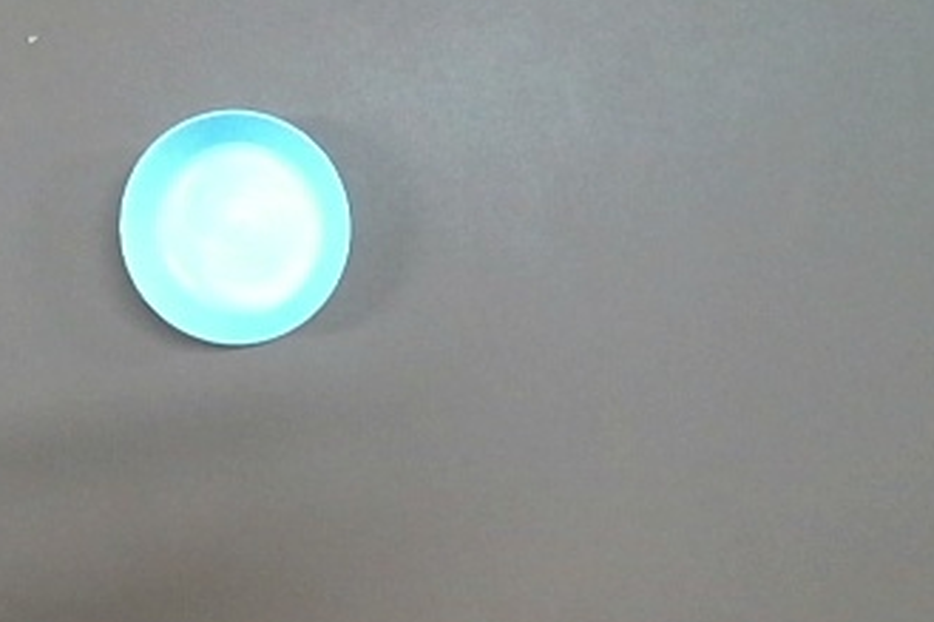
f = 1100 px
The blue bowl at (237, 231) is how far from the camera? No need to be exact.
60 cm.

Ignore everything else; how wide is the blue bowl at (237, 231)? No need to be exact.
12 cm.

